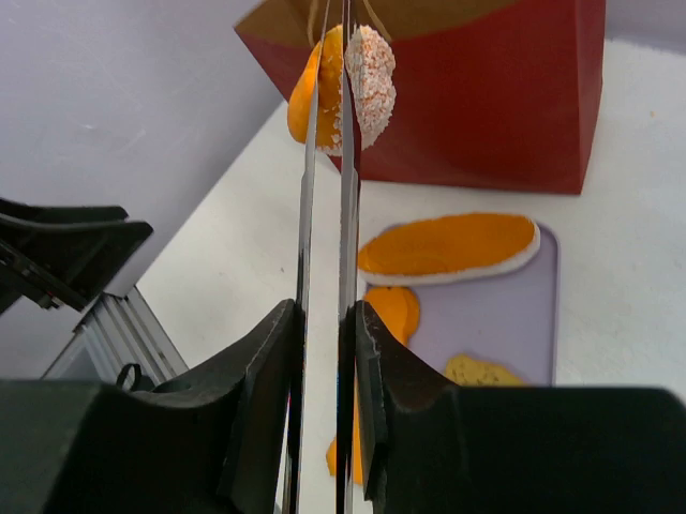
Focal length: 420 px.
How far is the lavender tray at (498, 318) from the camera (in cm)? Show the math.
Physical size ≈ 14.8 cm
Edge pixels: (419, 300), (556, 305)
Apparent size = √((556 − 419)² + (305 − 300)²) = 137 px
Distance = focal length × physical size / apparent size = 420 × 14.8 / 137 = 45.4 cm
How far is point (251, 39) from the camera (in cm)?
41.5
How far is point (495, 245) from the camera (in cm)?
44.4
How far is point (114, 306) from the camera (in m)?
0.782
